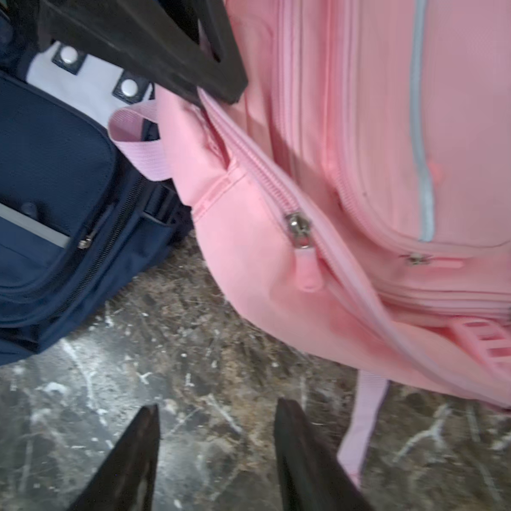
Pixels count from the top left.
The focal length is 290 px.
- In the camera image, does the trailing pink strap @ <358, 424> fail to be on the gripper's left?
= yes
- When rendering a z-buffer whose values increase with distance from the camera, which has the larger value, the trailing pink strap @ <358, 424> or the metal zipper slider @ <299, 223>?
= the trailing pink strap
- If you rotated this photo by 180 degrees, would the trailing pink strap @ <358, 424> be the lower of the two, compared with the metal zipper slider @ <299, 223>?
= no
